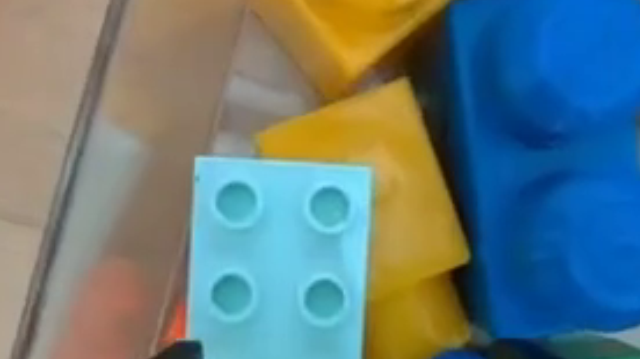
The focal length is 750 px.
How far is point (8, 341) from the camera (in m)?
0.177
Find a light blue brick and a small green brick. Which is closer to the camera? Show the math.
Light blue brick: pixel (281, 211), depth: about 13.1 cm
Small green brick: pixel (611, 355), depth: about 15.9 cm
Depths: 13.1 < 15.9
Answer: light blue brick
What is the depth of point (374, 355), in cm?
14.9
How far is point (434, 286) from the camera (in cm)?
14.6
